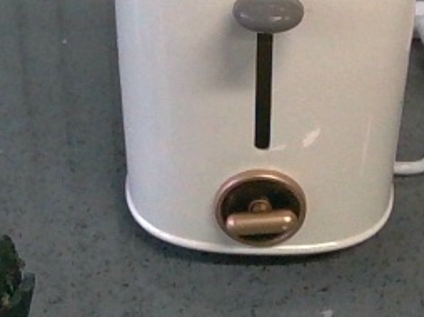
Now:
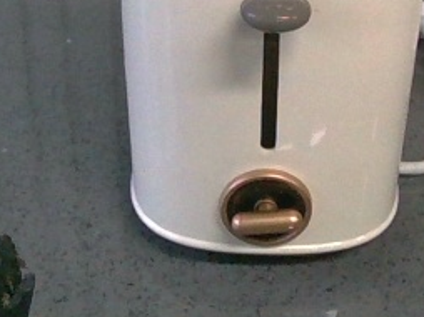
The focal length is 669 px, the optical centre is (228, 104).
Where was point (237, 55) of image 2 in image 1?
[231, 56]
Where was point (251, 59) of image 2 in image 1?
[244, 59]
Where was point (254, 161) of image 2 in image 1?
[248, 161]
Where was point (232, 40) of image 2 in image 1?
[226, 41]
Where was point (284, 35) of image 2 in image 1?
[278, 36]
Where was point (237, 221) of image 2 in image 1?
[232, 221]
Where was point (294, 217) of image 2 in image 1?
[288, 217]
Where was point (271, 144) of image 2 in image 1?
[265, 144]
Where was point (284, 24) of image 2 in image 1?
[277, 24]
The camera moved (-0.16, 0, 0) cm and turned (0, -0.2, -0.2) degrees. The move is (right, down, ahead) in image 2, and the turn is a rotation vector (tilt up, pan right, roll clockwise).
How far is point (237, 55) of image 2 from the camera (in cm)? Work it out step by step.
Match in image 1: (231, 56)
Lens distortion: small
Without the rotation = (231, 56) rotated by (0, 0.2, 0.2) degrees = (234, 56)
Parallax in x = 234 − 237 = -3 px, too small to triangulate
Estimated depth ≈ 24.9 cm
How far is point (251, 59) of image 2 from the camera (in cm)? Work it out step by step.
Match in image 1: (244, 59)
Lens distortion: small
Without the rotation = (244, 59) rotated by (0, 0.2, 0.2) degrees = (246, 59)
Parallax in x = 246 − 251 = -5 px, too small to triangulate
Estimated depth ≈ 24.9 cm
